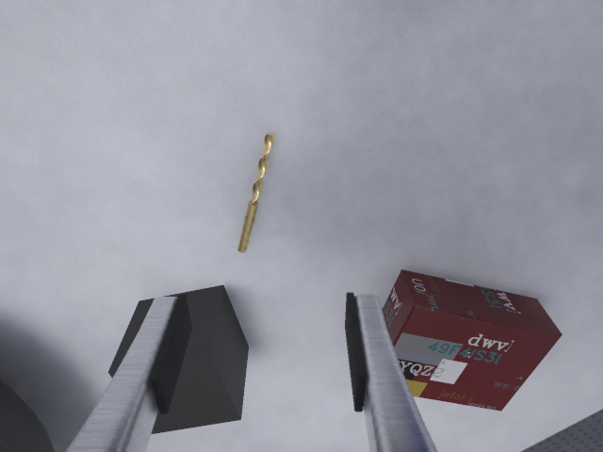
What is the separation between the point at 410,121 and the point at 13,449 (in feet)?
0.661

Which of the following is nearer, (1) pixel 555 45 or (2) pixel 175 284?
(1) pixel 555 45

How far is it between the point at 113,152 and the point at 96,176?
13mm

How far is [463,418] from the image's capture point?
249 millimetres

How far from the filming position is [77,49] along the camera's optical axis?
0.470 feet

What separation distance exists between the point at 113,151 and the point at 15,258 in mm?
70

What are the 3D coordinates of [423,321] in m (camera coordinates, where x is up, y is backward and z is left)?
(-0.038, -0.177, -0.049)

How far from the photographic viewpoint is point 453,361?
18.9cm

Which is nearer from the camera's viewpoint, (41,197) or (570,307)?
(41,197)

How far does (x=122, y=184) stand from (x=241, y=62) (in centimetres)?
6.6

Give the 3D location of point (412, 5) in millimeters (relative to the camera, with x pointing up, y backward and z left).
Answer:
(69, -139, -35)

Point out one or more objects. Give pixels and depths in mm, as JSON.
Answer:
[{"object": "box", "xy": [465, 339], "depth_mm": 182}, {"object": "block", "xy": [203, 363], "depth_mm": 164}]

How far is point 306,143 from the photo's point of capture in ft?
0.530

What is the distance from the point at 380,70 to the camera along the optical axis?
0.488 feet

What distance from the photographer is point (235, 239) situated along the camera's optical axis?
0.183 m

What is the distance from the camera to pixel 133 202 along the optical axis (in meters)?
0.173

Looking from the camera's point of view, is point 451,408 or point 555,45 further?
point 451,408

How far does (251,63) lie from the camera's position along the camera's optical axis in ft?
0.481
